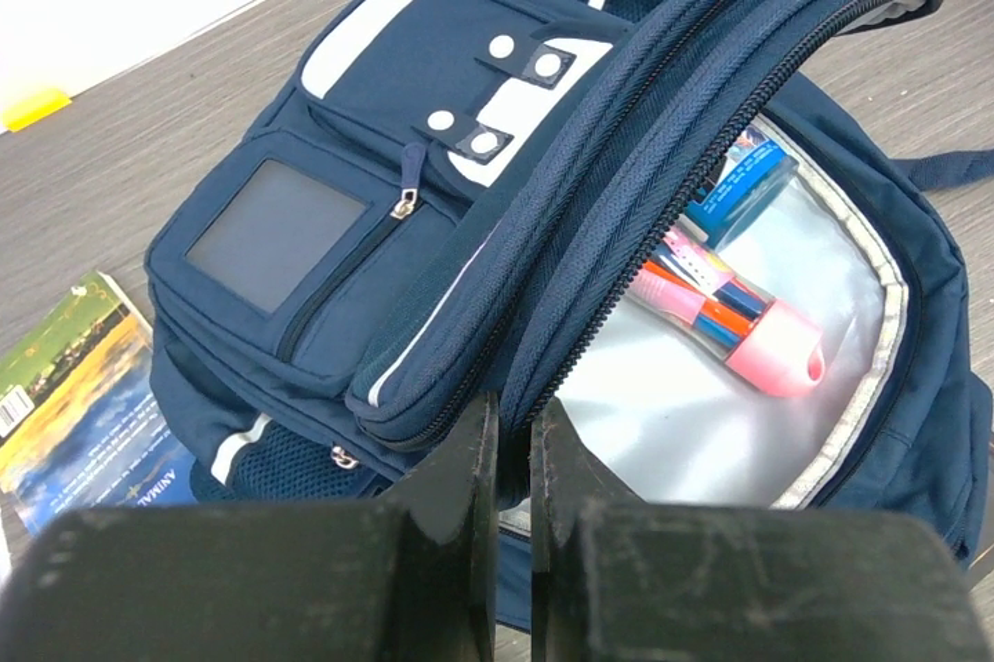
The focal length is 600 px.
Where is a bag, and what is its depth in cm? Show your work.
Pixel: (394, 262)
Endpoints: (173, 216), (966, 284)
Apparent size = √((966 − 173)² + (284 − 216)²) = 796 px
Physical size ≈ 41.8 cm
Depth = focal length × physical size / apparent size = 600 × 41.8 / 796 = 31.5 cm
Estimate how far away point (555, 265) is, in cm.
13.3
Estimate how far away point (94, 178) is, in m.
0.471
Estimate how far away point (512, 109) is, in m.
0.326
